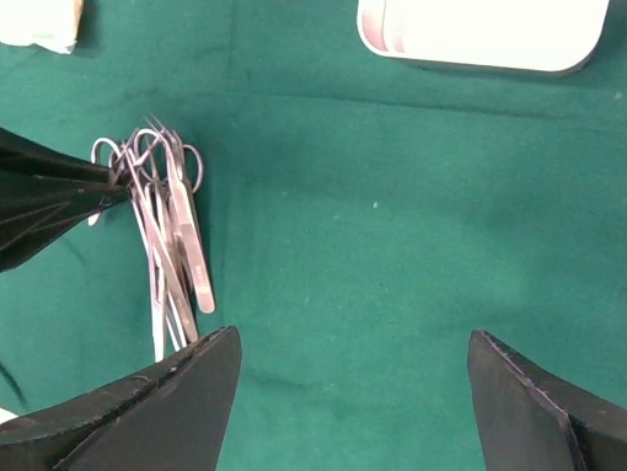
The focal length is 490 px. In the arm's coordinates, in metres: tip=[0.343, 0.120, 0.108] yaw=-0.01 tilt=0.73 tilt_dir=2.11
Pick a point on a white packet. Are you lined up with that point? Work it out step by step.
White packet: pixel (12, 16)
Going straight down, the gripper lands at: (444, 270)
Gap right in the picture ~ -0.257 m
Gap up in the picture ~ 0.131 m
Picture right, in the arm's axes = (cos(yaw), sin(yaw)) = (cos(-0.01), sin(-0.01)) = (1.000, -0.010)
Picture up, in the arm's axes = (-sin(yaw), cos(yaw)) = (0.010, 1.000)
Move = gap right * picture right + gap up * picture up = -0.257 * (1.000, -0.010) + 0.131 * (0.010, 1.000) = (-0.256, 0.134) m
New position = tip + move = (0.343, 0.120) + (-0.256, 0.134) = (0.087, 0.254) m
Distance to move = sqrt((-0.256)**2 + 0.134**2) = 0.289 m
Lined up (within 0.02 m)? 0.289 >= 0.02, so no
